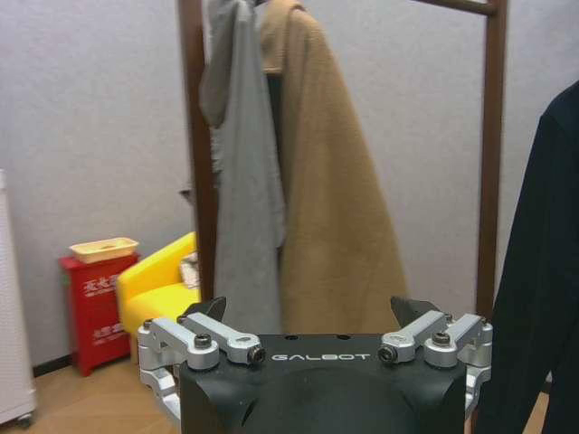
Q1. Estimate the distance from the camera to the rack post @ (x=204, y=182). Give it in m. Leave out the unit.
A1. 0.5

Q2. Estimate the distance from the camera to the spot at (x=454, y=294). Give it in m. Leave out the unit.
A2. 1.8

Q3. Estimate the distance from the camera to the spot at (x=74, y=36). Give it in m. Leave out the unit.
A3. 1.8

